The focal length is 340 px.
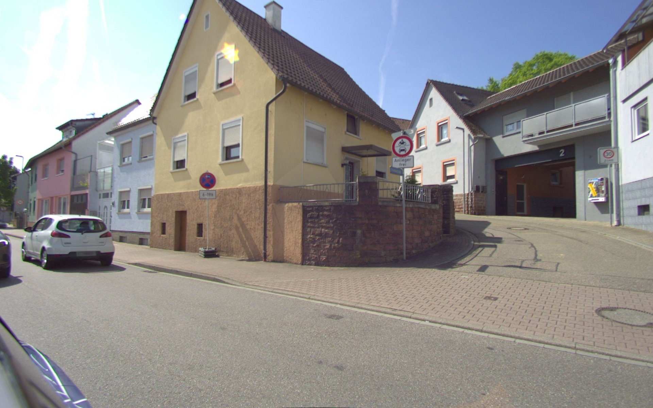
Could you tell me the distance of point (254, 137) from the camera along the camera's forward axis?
36.9 ft

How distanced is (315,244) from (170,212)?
8199mm

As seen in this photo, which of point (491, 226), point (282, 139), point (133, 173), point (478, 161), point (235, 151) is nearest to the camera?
point (282, 139)

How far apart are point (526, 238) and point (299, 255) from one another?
24.5 feet

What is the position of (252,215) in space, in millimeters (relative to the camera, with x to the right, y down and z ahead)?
(-2252, 394, 11066)

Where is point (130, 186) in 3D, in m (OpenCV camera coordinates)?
(-10.13, -0.83, 18.02)

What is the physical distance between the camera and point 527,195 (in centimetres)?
2200

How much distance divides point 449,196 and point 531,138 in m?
8.35

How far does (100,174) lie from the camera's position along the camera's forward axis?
20.6m

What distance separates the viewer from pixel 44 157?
26.6m

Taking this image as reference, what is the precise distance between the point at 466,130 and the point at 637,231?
439 inches

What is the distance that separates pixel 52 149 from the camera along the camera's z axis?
27979 mm

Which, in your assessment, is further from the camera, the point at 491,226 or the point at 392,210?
the point at 491,226

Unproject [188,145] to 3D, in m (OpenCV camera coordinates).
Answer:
(-5.43, -2.31, 13.90)

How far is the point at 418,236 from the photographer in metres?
9.28

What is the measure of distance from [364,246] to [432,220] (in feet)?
8.76

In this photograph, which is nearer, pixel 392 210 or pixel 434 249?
pixel 392 210

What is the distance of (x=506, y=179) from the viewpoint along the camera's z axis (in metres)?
20.8

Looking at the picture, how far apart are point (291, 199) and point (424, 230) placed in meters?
4.29

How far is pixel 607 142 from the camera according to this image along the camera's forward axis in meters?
14.6

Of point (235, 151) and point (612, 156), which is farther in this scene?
point (612, 156)

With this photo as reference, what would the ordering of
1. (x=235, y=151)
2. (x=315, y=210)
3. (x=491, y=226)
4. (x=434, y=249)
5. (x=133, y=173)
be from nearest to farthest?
(x=315, y=210) → (x=434, y=249) → (x=235, y=151) → (x=491, y=226) → (x=133, y=173)

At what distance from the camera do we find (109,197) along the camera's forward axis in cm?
2100
